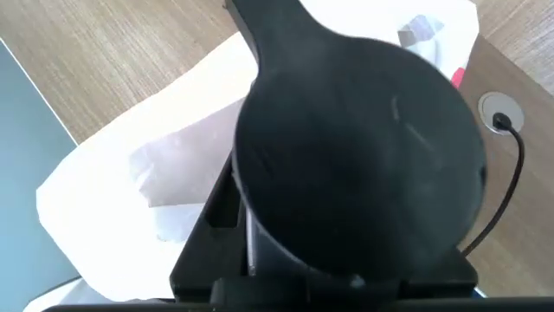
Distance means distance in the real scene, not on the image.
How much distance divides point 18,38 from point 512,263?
541mm

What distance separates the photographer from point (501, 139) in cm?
30.3

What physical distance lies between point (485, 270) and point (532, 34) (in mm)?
256

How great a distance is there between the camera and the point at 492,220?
0.266m

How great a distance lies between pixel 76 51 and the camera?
29.5 cm

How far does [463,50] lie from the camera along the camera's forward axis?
0.719 feet

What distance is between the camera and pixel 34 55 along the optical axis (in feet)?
0.953

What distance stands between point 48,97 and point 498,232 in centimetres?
45.8

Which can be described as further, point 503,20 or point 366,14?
point 503,20

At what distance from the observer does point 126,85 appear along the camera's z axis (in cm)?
28.7

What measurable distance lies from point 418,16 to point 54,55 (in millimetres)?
357

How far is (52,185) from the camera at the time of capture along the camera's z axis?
172 millimetres

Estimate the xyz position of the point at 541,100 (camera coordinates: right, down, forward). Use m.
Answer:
(0.298, -0.062, 0.317)

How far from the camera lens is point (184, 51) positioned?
0.995ft

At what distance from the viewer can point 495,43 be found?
0.338 meters

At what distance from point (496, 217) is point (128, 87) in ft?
1.257

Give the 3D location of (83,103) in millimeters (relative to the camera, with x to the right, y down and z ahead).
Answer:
(-192, -51, 278)

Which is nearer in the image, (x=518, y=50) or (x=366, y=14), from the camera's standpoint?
(x=366, y=14)

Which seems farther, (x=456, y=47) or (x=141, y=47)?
(x=141, y=47)

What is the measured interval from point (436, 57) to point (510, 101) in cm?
15.2

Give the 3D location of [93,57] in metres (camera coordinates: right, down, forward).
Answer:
(-0.193, -0.102, 0.294)
